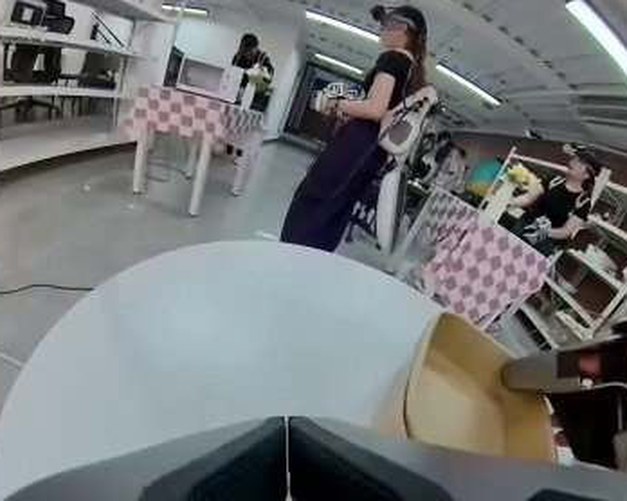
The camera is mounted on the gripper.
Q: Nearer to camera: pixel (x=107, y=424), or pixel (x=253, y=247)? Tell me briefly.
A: Pixel (x=107, y=424), I think.
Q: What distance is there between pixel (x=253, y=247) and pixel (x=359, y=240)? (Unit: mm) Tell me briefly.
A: roughly 2394 millimetres
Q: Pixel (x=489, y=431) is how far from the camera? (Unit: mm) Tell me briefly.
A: Looks like 180 millimetres.
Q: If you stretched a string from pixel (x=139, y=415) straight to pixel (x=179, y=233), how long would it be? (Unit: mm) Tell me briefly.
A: Around 1581 millimetres.
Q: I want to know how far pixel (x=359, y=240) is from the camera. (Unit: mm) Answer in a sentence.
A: It's 2650 millimetres away.
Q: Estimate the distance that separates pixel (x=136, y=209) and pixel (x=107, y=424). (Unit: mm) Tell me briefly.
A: Approximately 1812 millimetres.
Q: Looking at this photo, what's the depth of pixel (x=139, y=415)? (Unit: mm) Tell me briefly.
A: Looks like 114 millimetres.
